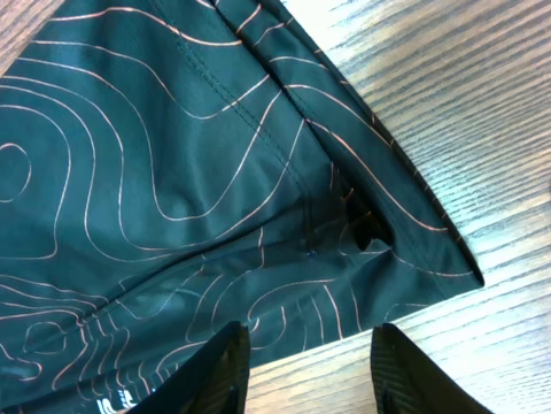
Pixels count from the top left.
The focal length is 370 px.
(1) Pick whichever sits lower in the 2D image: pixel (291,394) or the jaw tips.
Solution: Pixel (291,394) is lower in the 2D image.
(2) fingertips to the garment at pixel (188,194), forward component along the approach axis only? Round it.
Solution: Something like 8 centimetres.
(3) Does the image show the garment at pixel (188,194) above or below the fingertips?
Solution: In the image, the garment at pixel (188,194) is above the fingertips.
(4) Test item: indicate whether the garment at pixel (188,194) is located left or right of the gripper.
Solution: My answer: left.
